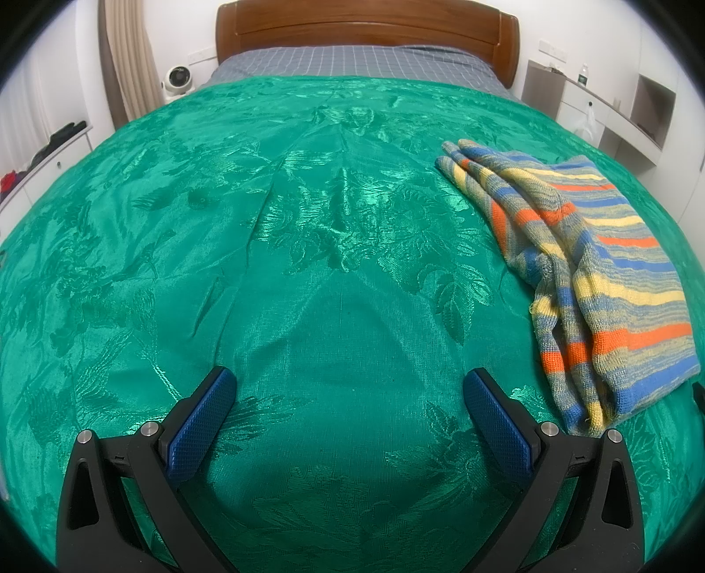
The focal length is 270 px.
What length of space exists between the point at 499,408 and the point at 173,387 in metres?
0.118

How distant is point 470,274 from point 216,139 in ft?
0.889

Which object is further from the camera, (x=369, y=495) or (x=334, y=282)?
(x=334, y=282)

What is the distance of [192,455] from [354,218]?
5.20 inches

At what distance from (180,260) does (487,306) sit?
0.156 meters

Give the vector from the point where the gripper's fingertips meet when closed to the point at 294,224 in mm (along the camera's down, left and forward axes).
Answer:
(-70, 29, 8)

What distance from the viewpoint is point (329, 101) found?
1.076 ft

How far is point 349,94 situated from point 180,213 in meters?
0.383

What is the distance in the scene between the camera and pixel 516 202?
0.130 meters

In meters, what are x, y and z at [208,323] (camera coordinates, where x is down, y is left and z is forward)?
(0.014, 0.060, 0.103)

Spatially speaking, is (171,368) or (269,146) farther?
(269,146)

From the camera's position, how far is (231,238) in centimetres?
13.1

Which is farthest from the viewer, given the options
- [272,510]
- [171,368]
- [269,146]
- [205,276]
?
[269,146]

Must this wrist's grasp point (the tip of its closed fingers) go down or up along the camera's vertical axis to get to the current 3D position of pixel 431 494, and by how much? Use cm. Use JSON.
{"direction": "down", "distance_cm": 3.5}

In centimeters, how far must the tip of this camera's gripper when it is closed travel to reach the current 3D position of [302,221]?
7.7

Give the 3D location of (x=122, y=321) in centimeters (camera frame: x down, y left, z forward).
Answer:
(1.5, 11.4, 10.0)

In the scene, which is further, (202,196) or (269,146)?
(269,146)

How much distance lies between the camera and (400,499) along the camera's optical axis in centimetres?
6.9

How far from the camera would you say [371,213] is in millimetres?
148

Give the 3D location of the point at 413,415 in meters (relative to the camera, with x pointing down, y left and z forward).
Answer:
(0.044, -0.023, 0.087)

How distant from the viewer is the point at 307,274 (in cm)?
12.0

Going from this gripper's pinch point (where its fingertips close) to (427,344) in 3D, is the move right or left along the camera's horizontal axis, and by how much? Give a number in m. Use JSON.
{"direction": "right", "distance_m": 0.031}

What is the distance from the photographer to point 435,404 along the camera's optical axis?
0.295 ft

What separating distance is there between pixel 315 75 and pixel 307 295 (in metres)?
0.957

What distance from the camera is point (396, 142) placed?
0.216 m

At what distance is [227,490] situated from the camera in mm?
68

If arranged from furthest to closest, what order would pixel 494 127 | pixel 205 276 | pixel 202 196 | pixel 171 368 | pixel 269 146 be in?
pixel 494 127, pixel 269 146, pixel 202 196, pixel 205 276, pixel 171 368
